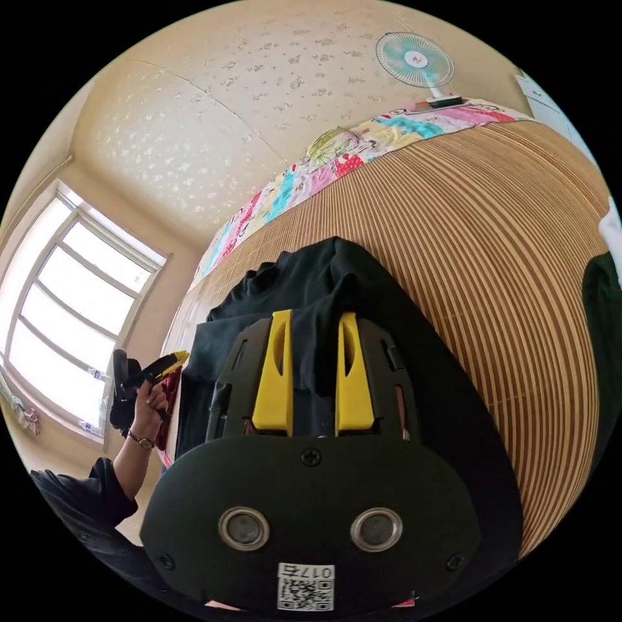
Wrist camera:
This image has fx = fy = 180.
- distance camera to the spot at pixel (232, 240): 89.5 cm
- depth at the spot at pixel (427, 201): 22.0 cm
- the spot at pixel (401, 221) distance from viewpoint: 23.8 cm
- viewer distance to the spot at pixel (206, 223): 143.9 cm
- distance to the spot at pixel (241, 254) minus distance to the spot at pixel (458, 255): 48.7 cm
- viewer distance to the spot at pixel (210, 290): 70.6 cm
